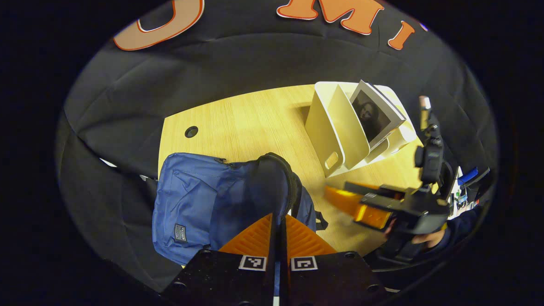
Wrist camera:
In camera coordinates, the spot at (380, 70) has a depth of 44 cm.
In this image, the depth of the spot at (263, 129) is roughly 52 cm.
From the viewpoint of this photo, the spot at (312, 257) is 6 cm away.
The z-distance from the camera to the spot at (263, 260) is 6 cm.
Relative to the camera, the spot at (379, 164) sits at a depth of 46 cm.
